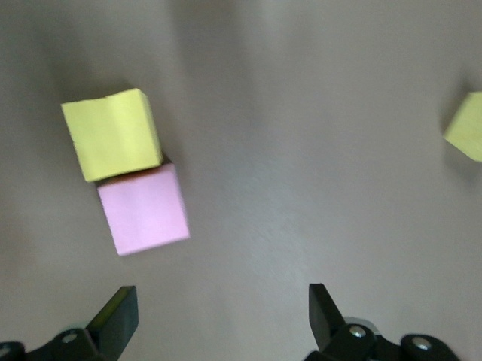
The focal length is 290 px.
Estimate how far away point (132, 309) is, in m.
0.142
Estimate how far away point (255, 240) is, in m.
0.332
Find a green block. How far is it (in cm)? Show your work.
Position in the image: (111, 128)
Edge pixels: (104, 98), (121, 173)
Size in pixels = sqrt((121 - 104)^2 + (173 - 98)^2) = 77 px
True size ≈ 6.0 cm
Depth = focal length * true size / size in pixels = 290 * 6.0 / 77 = 22.6 cm
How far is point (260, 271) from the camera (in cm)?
34.0
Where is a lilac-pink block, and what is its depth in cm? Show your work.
Position in the image: (143, 204)
Edge pixels: (107, 219), (182, 200)
Size in pixels = sqrt((182 - 107)^2 + (219 - 200)^2) = 77 px
True size ≈ 6.2 cm
Depth = focal length * true size / size in pixels = 290 * 6.2 / 77 = 23.4 cm
